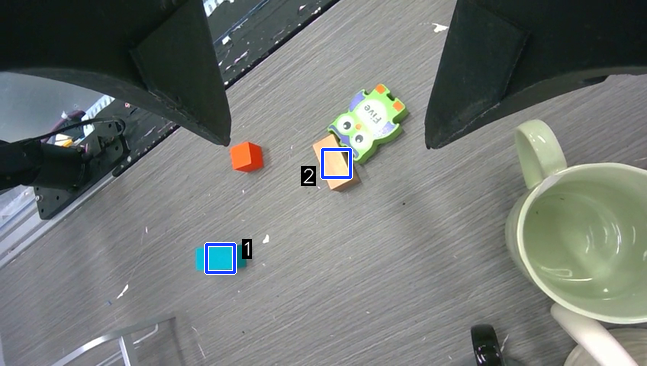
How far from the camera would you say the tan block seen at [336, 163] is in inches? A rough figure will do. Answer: 12
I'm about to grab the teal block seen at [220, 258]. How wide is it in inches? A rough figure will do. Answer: 1
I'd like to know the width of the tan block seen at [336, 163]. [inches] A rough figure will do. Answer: 1
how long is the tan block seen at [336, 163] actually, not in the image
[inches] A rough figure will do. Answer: 2
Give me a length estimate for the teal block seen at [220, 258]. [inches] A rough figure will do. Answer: 2
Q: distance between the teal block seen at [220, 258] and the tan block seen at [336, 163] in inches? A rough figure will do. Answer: 6
